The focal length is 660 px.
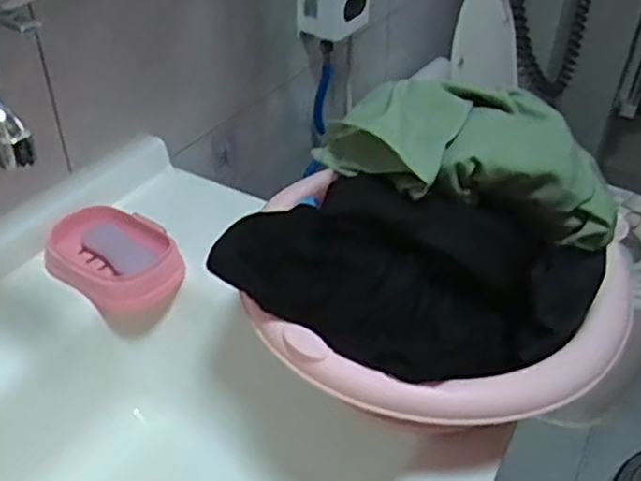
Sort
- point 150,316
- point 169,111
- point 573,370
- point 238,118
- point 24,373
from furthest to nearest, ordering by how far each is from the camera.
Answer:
point 238,118 → point 169,111 → point 150,316 → point 24,373 → point 573,370

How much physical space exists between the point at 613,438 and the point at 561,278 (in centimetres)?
118.3

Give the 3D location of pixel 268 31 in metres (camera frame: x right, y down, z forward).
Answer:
(-0.079, -0.315, 1.002)

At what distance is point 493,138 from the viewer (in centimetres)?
45.8

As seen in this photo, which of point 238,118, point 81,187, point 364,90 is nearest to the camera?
point 81,187

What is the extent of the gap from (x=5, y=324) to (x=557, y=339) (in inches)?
18.39

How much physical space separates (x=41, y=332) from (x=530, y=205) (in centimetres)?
44.0

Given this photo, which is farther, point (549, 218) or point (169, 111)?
point (169, 111)

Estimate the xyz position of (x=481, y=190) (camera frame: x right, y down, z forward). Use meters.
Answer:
(0.112, -0.035, 0.457)

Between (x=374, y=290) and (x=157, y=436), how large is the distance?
13.43 inches

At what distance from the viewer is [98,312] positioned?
0.636m

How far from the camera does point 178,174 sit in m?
0.786

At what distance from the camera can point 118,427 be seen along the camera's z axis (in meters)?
0.648

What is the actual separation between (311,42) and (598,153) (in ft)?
3.918

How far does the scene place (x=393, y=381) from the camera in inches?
16.60

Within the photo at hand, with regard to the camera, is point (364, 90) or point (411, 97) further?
point (364, 90)

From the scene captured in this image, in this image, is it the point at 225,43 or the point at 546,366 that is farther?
the point at 225,43

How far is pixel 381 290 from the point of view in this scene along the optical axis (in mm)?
441

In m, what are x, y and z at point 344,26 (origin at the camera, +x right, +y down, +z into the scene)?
(0.038, -0.329, 1.020)

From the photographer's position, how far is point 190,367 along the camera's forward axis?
2.261 feet

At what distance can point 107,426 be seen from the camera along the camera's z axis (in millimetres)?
641

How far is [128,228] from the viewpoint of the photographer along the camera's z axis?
671 mm
